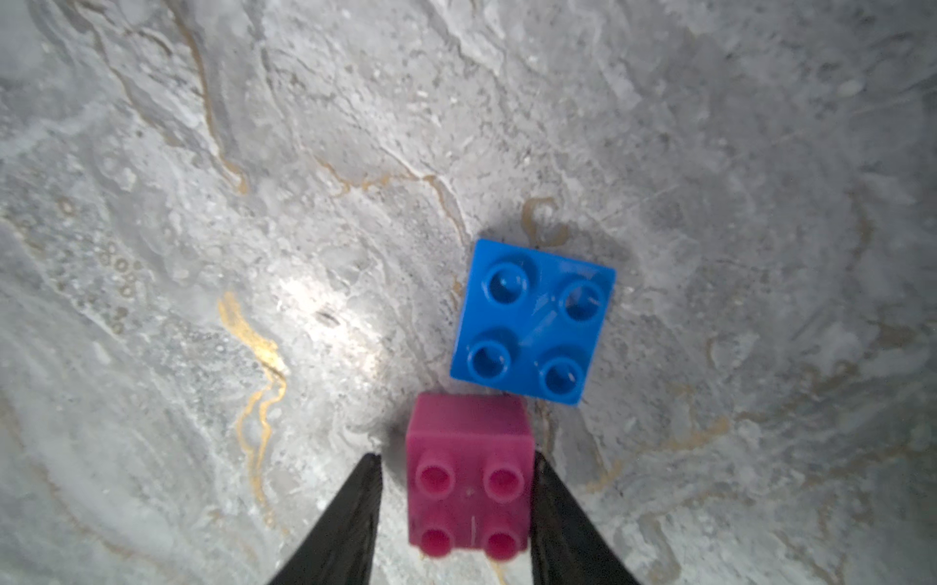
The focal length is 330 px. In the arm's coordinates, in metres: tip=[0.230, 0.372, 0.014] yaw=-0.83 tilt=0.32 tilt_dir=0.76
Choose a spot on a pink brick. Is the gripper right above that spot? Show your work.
Pink brick: at (469, 486)
Where the gripper would land: (456, 473)
Gap right in the image ≈ 0.003 m
Gap up in the image ≈ 0.007 m (as if seen from straight overhead; perspective puts the point's pixel below the landing spot)
Image right, in the arm's axes = (cos(yaw), sin(yaw)) = (cos(-0.83), sin(-0.83)) = (0.675, -0.738)
Image up, in the arm's axes = (-sin(yaw), cos(yaw)) = (0.738, 0.675)
Move = gap right * image right + gap up * image up = 0.003 * (0.675, -0.738) + 0.007 * (0.738, 0.675) = (0.007, 0.003) m
Target = tip + move = (0.230, 0.372) + (0.007, 0.003) = (0.237, 0.375) m
Length of the move = sqrt(0.007^2 + 0.003^2) = 0.008 m
Lined up (within 0.02 m)? 0.008 < 0.02, so yes
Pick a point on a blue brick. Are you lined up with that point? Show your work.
Blue brick: at (533, 322)
Where the gripper would land: (456, 473)
Gap right in the image ≈ 0.019 m
Gap up in the image ≈ 0.044 m
Image right, in the arm's axes = (cos(yaw), sin(yaw)) = (cos(-0.83), sin(-0.83)) = (0.675, -0.738)
Image up, in the arm's axes = (-sin(yaw), cos(yaw)) = (0.738, 0.675)
Move = gap right * image right + gap up * image up = 0.019 * (0.675, -0.738) + 0.044 * (0.738, 0.675) = (0.045, 0.016) m
Target = tip + move = (0.230, 0.372) + (0.045, 0.016) = (0.275, 0.388) m
Length of the move = sqrt(0.045^2 + 0.016^2) = 0.048 m
Lined up (within 0.02 m)? 0.048 >= 0.02, so no
